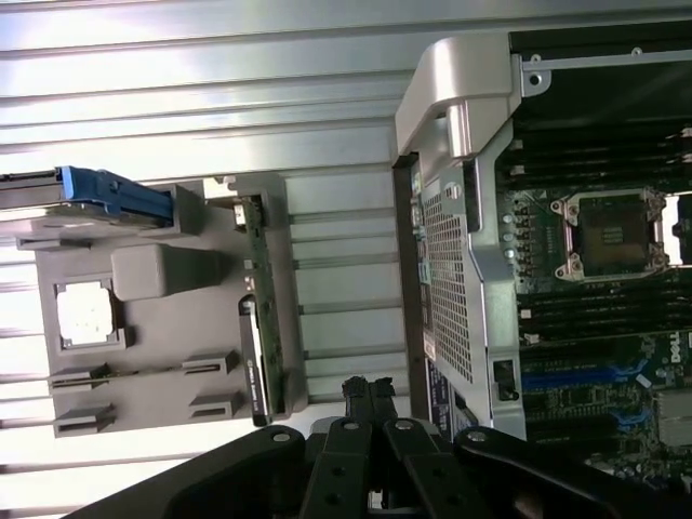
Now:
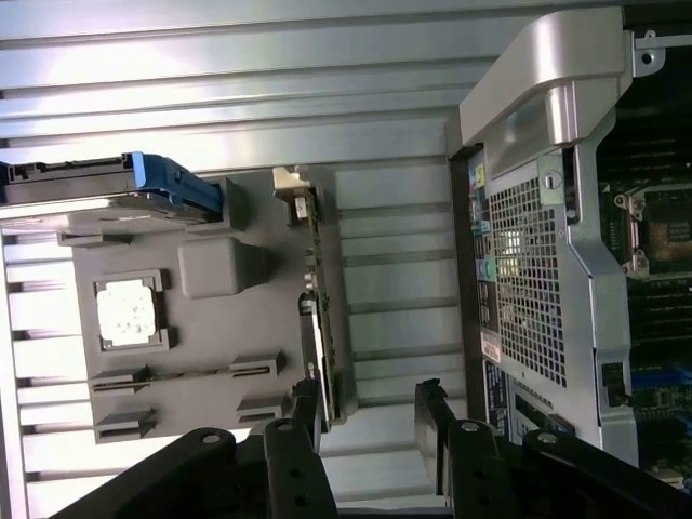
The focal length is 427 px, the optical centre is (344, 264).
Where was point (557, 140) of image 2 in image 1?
[456, 153]
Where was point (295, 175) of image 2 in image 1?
[224, 185]
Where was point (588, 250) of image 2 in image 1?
[484, 256]
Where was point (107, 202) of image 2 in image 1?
[45, 212]
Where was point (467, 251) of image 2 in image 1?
[411, 254]
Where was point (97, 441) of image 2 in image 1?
[57, 435]
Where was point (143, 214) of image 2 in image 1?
[86, 222]
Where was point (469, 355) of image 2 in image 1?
[413, 354]
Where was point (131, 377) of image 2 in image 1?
[88, 374]
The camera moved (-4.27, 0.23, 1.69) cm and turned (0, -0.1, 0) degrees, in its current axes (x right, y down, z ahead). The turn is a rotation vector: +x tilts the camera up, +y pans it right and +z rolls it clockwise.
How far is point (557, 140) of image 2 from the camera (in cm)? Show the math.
Match in image 1: (456, 153)
Lens distortion: small
With the camera's turn undone = (456, 153) rotated by (0, 0.1, 0) degrees = (457, 153)
Shift in x = 457 - 557 = -100 px
Pixels from centre = 457 - 344 = 113 px
Depth = (focal length * move right - pixels from centre * move ahead) / shift = (427 * (-4.27) - 113 * 1.69) / (-100) = (-1823.29 - 190.97) / (-100) = -2014.26 / (-100) = 20.1 cm
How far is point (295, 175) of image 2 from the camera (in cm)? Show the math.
Match in image 1: (224, 185)
Lens distortion: small
With the camera's turn undone = (224, 185) rotated by (0, 0.1, 0) degrees = (225, 185)
Shift in x = 225 - 295 = -70 px
Pixels from centre = 225 - 344 = -119 px
Depth = (focal length * move right - pixels from centre * move ahead) / shift = (427 * (-4.27) - (-119) * 1.69) / (-70) = (-1823.29 - (-201.11)) / (-70) = -1622.18 / (-70) = 23.2 cm
